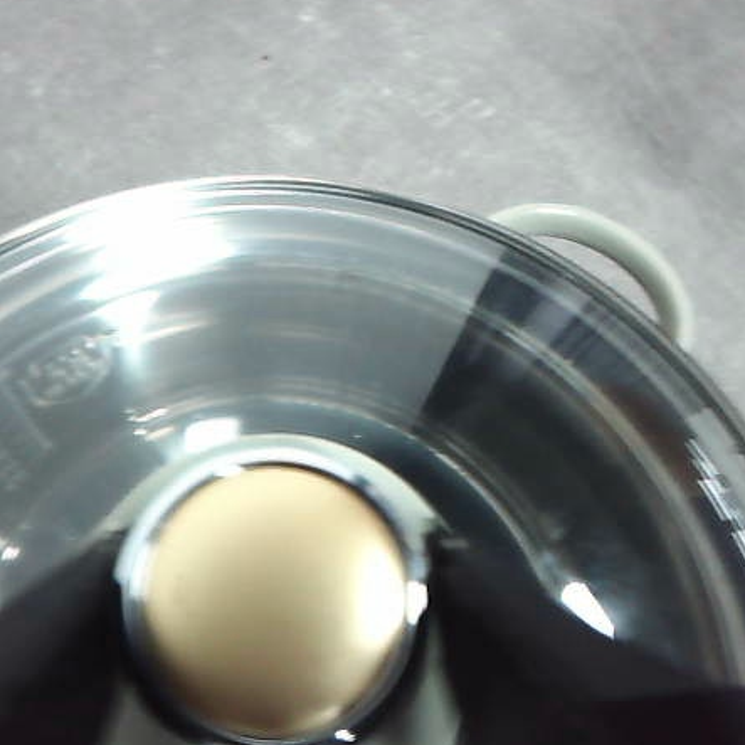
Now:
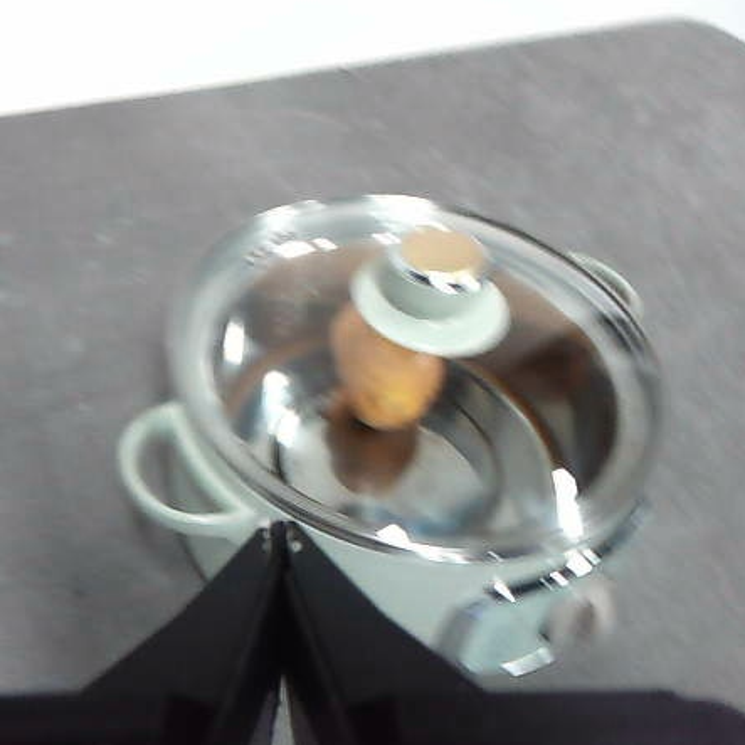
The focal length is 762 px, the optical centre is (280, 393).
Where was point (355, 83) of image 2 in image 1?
out of view
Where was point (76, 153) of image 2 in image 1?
out of view
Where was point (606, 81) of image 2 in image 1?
out of view
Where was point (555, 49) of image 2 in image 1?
out of view
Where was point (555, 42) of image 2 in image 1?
out of view
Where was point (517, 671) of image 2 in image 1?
out of view
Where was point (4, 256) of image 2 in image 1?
out of view
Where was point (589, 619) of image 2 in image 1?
out of view
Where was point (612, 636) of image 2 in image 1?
out of view
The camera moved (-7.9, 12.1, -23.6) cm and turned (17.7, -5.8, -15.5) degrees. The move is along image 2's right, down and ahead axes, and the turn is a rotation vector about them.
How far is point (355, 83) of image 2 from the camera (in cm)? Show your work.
Same point in image 1: out of view, so can't triangulate
Estimated depth ~ 84.1 cm
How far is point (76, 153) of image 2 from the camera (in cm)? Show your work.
Same point in image 1: out of view, so can't triangulate
Estimated depth ~ 71.9 cm
